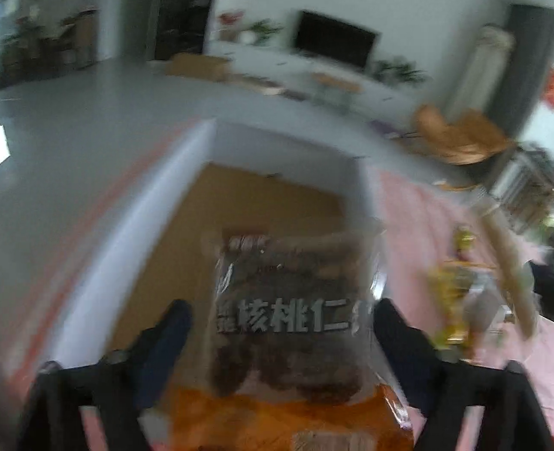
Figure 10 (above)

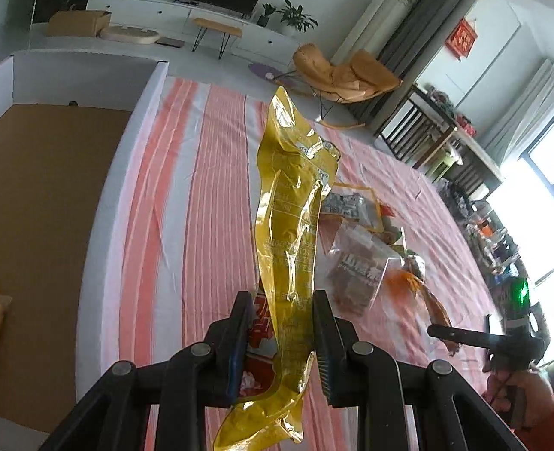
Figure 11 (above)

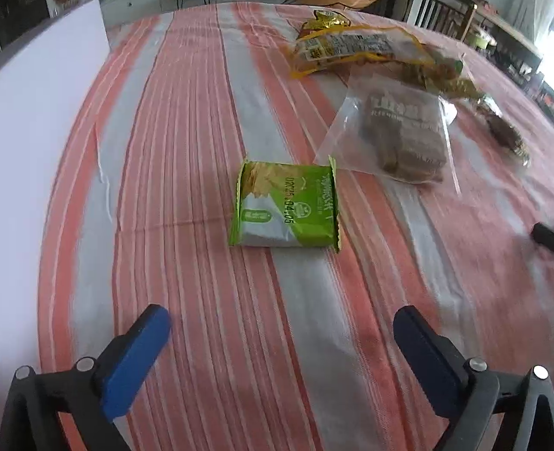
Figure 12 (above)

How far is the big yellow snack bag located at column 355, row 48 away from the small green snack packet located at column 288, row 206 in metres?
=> 0.19
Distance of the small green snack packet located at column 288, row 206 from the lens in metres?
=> 0.13
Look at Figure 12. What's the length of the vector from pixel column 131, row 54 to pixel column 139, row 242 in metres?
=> 0.30
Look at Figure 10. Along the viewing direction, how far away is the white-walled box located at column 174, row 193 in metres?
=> 0.39
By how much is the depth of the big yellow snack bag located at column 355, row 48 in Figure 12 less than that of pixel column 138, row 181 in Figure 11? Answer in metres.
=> 0.10
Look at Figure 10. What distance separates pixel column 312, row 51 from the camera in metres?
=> 2.45
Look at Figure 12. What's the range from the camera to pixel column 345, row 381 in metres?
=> 0.10
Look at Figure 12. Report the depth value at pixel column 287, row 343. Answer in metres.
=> 0.11
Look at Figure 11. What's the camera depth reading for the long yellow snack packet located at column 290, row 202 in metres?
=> 0.12
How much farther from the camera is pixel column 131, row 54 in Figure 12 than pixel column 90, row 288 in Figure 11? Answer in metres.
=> 0.14
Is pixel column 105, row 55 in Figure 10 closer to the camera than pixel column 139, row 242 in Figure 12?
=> Nope.
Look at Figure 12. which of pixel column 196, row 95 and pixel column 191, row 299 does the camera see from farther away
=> pixel column 196, row 95
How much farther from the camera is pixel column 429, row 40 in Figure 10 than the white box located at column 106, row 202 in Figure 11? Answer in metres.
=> 1.86
